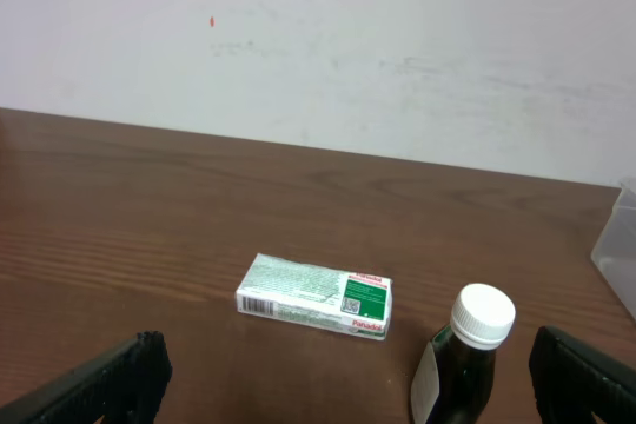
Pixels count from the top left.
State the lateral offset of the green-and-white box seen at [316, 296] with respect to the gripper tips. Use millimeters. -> left by 20
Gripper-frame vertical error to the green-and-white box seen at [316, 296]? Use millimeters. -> down by 122
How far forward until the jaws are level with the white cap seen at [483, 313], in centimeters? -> 8.2
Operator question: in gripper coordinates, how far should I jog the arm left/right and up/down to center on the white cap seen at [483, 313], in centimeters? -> right by 7.3 / down by 6.0
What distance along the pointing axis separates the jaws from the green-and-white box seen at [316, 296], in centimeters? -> 17.4
